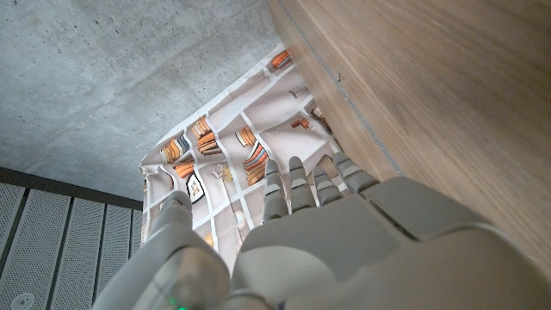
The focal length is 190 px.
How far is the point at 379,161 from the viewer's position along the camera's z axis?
13.41 inches

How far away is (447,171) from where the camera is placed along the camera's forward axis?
18.2 cm

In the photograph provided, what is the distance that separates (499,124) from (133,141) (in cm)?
138.6

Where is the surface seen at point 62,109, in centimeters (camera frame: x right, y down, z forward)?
(-93.6, -20.8, 86.0)

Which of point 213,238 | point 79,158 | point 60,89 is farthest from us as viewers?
point 79,158

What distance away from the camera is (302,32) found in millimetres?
460

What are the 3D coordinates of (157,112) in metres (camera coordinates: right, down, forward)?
(-0.609, -0.235, 1.024)

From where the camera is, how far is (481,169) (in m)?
0.144

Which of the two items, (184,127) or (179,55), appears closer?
(179,55)

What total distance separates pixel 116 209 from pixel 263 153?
1.378m

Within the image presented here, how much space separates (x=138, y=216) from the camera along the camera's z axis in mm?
1566

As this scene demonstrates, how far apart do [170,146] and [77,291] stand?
92.2cm

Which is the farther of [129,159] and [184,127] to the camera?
[129,159]

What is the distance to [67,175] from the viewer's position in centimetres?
115.9

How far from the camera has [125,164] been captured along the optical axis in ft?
4.079

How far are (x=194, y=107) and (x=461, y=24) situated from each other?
111.7 cm

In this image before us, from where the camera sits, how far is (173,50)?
81.7cm

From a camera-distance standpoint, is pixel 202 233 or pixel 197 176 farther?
pixel 197 176

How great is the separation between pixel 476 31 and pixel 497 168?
0.280 ft

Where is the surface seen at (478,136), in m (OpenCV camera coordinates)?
(0.146, -0.015, 0.135)

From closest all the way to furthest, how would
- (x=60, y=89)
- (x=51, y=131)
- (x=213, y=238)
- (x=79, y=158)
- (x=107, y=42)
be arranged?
(x=213, y=238)
(x=107, y=42)
(x=60, y=89)
(x=51, y=131)
(x=79, y=158)

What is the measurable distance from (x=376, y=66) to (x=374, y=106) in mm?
59

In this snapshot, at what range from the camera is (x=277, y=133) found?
72.3 cm
